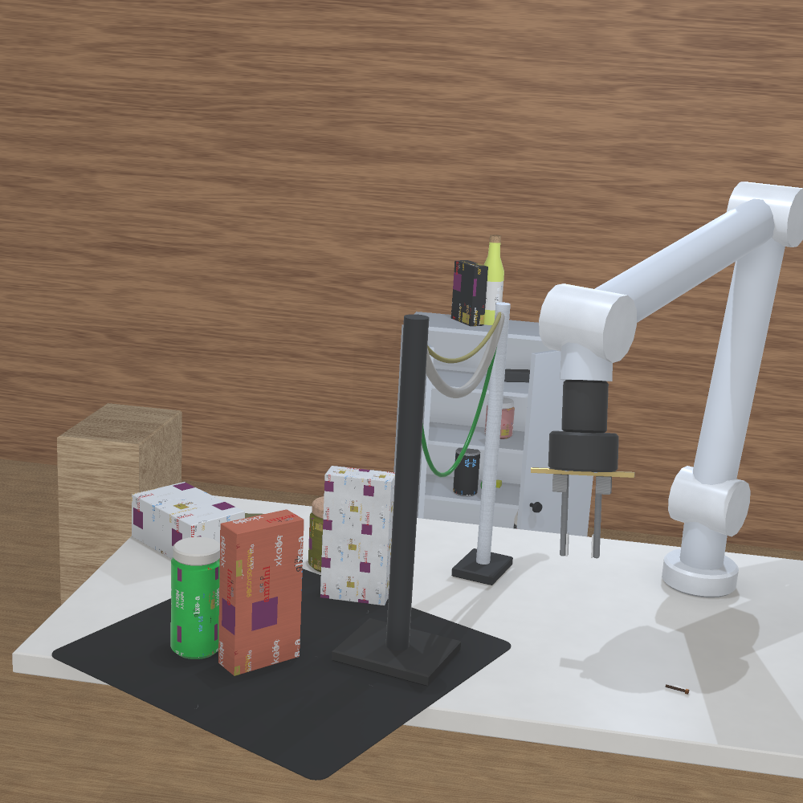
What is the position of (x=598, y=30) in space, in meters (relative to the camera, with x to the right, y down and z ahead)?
(0.576, -1.084, 3.569)

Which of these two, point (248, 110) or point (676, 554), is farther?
point (248, 110)

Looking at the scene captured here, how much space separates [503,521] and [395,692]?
201.0 centimetres

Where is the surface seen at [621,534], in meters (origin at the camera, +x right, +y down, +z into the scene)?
(0.706, 0.427, 3.925)

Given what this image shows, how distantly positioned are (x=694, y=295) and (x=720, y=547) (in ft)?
6.838

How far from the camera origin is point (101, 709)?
2733 mm

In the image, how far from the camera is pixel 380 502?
162.0cm

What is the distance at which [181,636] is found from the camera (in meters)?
1.475

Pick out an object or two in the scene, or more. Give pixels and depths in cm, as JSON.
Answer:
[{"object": "box", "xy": [356, 535], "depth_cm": 163.8}]

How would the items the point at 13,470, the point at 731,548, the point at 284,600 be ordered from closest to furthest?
the point at 284,600
the point at 731,548
the point at 13,470

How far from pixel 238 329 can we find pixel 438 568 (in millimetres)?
2348

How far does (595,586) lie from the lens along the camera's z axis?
1.762m

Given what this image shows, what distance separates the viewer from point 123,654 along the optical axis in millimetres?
1488

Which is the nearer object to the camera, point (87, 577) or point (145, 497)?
point (145, 497)

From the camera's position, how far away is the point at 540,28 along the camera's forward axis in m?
3.597

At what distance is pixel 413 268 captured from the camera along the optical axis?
3853 millimetres

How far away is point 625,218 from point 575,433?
238.0 centimetres

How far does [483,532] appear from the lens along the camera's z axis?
1.763 meters
